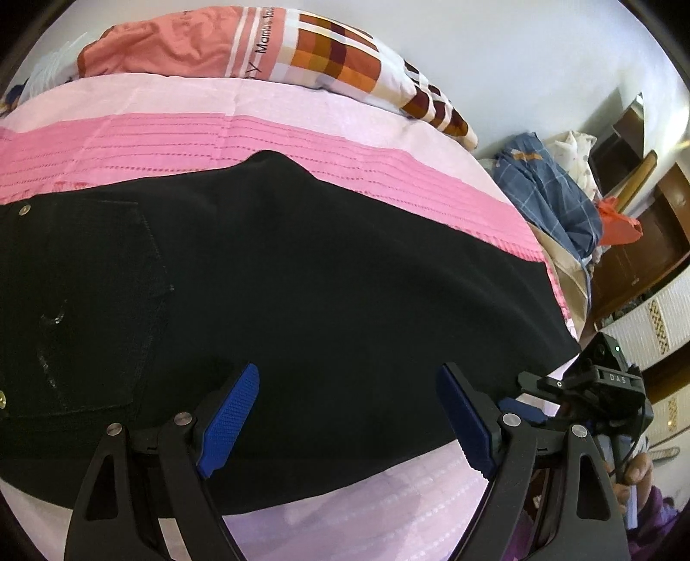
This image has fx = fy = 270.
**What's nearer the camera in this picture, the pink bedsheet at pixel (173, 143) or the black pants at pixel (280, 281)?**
The black pants

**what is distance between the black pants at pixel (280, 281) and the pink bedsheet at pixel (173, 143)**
0.183 m

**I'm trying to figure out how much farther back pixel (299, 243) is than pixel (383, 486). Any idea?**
0.048 m

